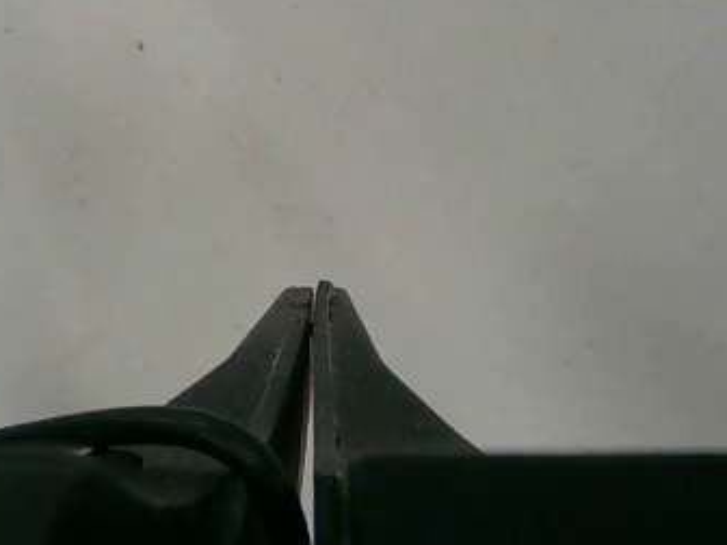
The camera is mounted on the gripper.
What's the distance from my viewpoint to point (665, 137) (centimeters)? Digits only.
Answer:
36.4
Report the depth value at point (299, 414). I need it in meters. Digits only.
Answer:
0.097
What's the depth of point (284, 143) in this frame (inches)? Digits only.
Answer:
17.2
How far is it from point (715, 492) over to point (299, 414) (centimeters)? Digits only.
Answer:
6.6
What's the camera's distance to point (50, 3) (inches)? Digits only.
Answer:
21.6
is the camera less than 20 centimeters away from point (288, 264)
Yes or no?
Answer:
no
